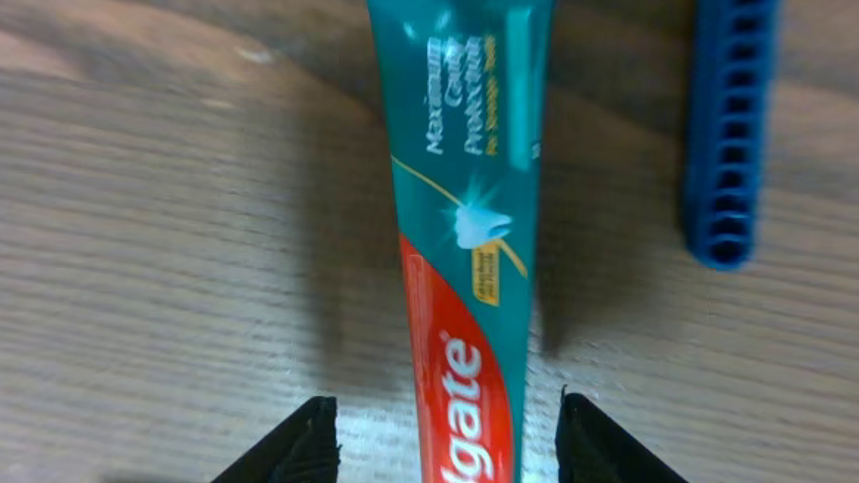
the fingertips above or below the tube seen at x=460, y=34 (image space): below
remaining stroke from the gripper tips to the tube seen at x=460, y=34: 0.019 metres
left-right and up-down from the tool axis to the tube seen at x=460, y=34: right 0.005 metres and up 0.070 metres
